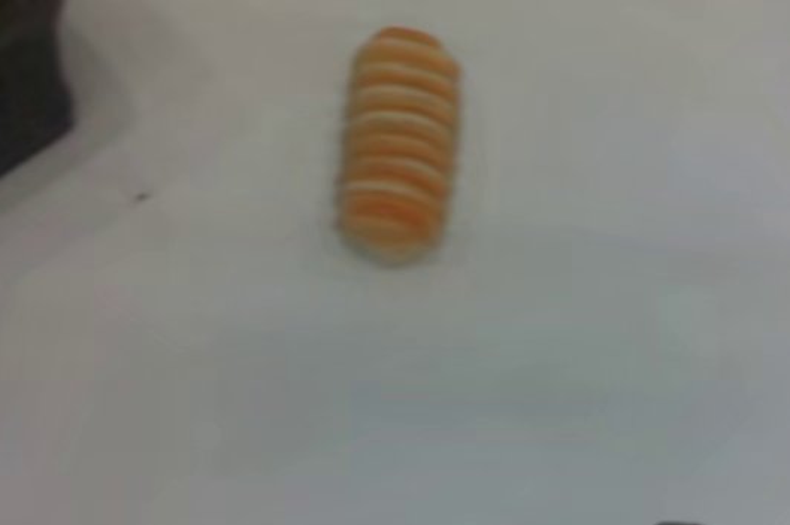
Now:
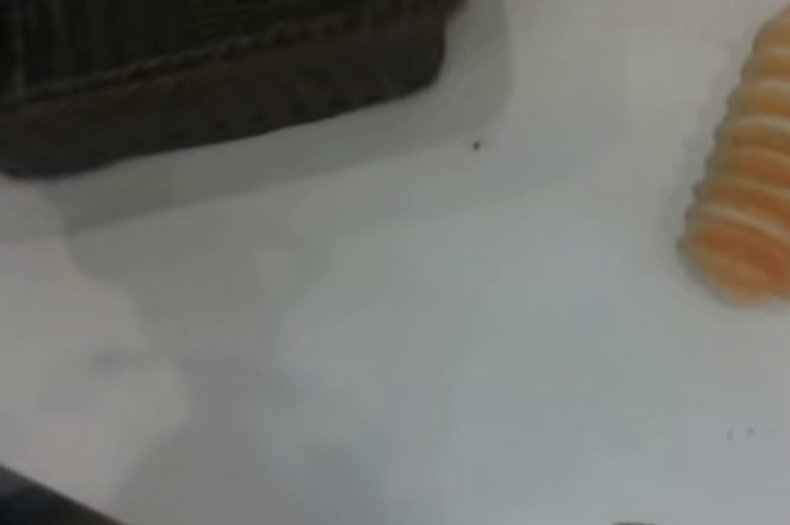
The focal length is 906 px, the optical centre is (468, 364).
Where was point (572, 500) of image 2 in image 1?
[303, 454]
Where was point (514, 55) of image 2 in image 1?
[160, 122]
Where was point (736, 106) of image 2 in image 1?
[349, 111]
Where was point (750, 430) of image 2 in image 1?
[435, 355]
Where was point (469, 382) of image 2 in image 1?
[184, 385]
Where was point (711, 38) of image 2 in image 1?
[323, 81]
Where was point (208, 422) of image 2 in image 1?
out of view
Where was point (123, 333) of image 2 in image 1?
out of view
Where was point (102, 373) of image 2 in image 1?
out of view
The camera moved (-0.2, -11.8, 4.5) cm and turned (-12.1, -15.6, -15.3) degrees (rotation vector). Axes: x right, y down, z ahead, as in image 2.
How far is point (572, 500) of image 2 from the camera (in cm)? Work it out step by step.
In image 1: (303, 454)
Lens distortion: small
With the camera's turn undone = (303, 454) rotated by (12.1, 15.6, 15.3) degrees = (557, 250)
Shift in y = 250 - 500 = -250 px
Pixels from centre = 250 - 364 = -114 px
Depth = (focal length * move down - pixels from centre * move ahead) / shift = (906 * (-11.8) - (-114) * 4.5) / (-250) = (-10690.8 - (-513)) / (-250) = -10177.8 / (-250) = 40.7 cm
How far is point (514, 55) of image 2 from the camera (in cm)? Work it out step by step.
In image 1: (160, 122)
Lens distortion: small
With the camera's turn undone = (160, 122) rotated by (12.1, 15.6, 15.3) degrees = (503, -126)
Shift in y = -126 - 55 = -181 px
Pixels from centre = -126 - 364 = -490 px
Depth = (focal length * move down - pixels from centre * move ahead) / shift = (906 * (-11.8) - (-490) * 4.5) / (-181) = (-10690.8 - (-2205)) / (-181) = -8485.8 / (-181) = 46.9 cm
